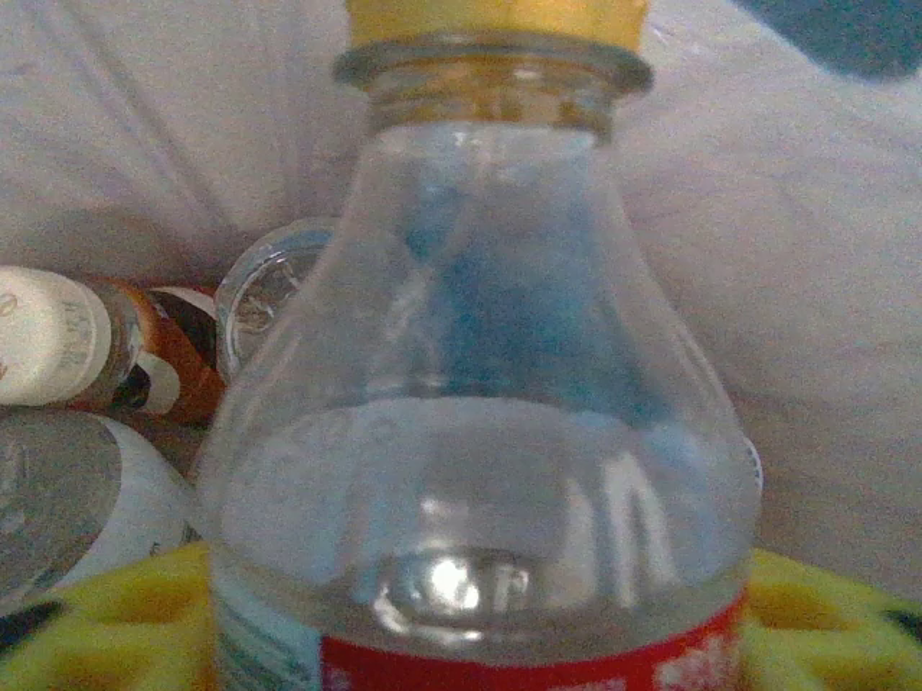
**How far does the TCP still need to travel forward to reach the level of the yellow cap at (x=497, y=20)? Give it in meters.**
0.008 m

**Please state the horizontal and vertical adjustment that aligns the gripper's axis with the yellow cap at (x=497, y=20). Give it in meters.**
right 0.003 m and up 0.077 m

